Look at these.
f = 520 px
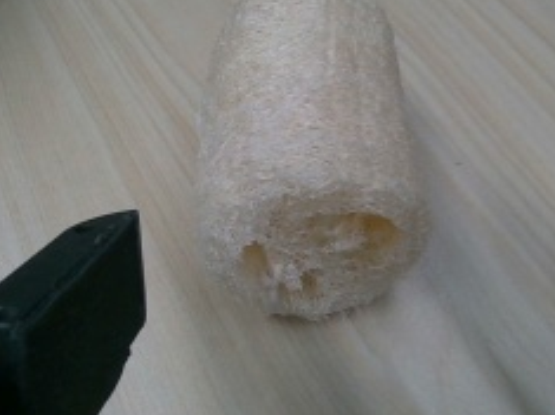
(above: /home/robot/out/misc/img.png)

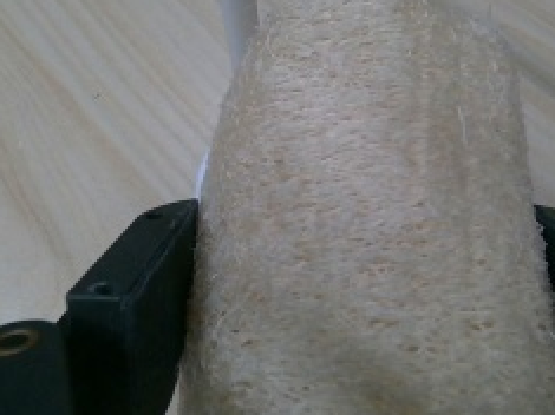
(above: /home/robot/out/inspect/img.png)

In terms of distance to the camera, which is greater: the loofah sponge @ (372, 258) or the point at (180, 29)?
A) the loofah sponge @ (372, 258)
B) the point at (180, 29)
B
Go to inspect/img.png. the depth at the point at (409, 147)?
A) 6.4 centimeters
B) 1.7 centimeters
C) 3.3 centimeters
A
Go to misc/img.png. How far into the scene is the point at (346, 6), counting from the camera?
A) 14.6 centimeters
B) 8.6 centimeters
A
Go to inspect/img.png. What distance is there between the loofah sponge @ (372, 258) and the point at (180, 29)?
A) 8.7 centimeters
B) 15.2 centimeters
B
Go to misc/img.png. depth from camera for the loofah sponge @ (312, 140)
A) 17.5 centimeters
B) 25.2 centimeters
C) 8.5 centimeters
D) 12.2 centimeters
D
